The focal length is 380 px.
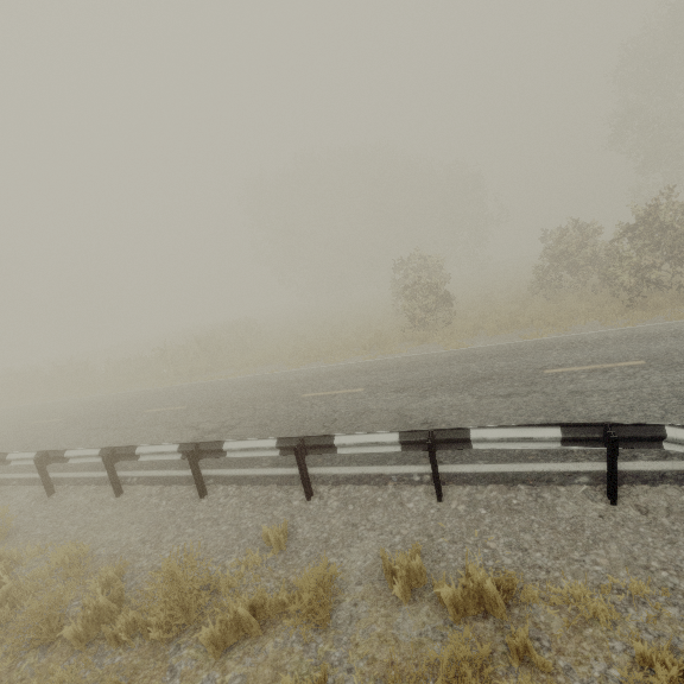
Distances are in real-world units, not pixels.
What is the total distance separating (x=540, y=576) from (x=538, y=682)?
1005 mm

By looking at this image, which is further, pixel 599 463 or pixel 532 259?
pixel 532 259

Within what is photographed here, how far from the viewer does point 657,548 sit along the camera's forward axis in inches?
142

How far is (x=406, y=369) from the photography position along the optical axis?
34.9 ft

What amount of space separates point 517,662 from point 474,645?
343 mm

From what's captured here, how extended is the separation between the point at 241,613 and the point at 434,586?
6.05ft

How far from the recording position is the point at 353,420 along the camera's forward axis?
7771mm

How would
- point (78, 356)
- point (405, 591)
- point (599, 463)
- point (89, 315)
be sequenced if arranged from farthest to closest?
1. point (89, 315)
2. point (78, 356)
3. point (599, 463)
4. point (405, 591)

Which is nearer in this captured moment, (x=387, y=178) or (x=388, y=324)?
(x=388, y=324)

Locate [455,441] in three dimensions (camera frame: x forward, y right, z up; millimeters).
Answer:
(5002, 1500, -1312)

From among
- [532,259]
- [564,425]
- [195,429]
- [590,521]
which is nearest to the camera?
[590,521]

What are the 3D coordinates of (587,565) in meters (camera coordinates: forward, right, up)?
(3.58, 2.34, -2.14)

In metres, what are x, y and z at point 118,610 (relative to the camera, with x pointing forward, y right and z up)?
(4.09, -2.47, -2.97)

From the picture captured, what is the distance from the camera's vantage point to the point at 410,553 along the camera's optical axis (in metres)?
3.85

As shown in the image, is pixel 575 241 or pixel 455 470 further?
pixel 575 241

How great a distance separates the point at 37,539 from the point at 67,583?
6.86 feet

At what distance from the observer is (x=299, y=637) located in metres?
3.47

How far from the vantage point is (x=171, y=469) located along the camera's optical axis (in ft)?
24.6

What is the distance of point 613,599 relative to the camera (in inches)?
126

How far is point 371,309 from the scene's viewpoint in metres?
29.1

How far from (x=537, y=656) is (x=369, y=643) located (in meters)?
1.34

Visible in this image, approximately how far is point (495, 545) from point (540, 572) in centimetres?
52
